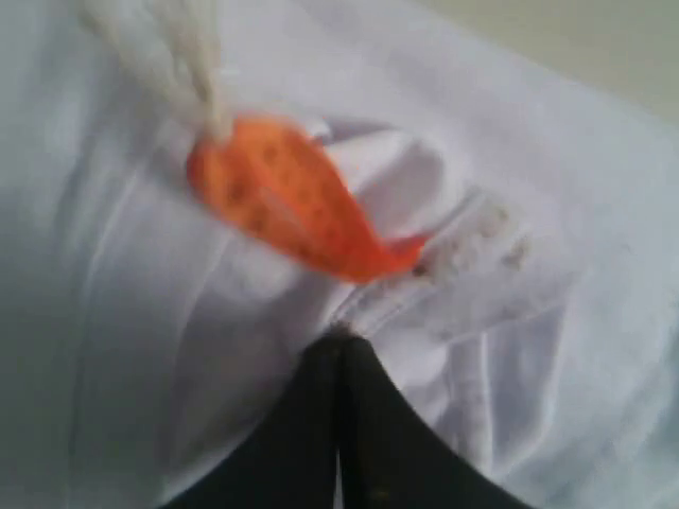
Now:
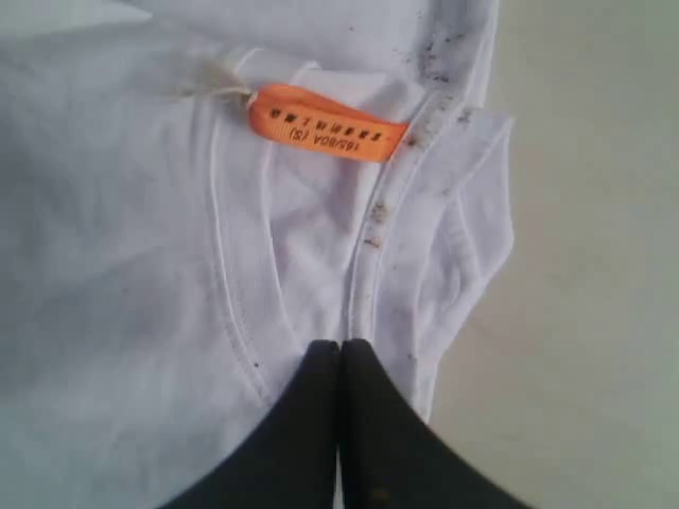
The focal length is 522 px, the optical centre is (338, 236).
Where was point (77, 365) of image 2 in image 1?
out of view
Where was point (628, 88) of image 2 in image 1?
out of view
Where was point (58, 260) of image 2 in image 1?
out of view
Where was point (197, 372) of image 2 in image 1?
out of view
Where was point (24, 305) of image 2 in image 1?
out of view
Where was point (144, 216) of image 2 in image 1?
out of view
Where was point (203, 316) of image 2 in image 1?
out of view
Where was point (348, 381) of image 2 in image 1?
on the gripper
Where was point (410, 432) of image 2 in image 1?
on the gripper
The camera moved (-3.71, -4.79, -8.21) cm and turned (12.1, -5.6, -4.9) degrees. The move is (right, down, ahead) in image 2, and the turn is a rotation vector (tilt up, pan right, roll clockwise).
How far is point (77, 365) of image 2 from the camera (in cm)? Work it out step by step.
Same point in image 1: out of view, so can't triangulate
Depth by eye: about 20.4 cm
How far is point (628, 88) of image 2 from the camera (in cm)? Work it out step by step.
Same point in image 1: out of view, so can't triangulate
Depth by eye: about 19.8 cm
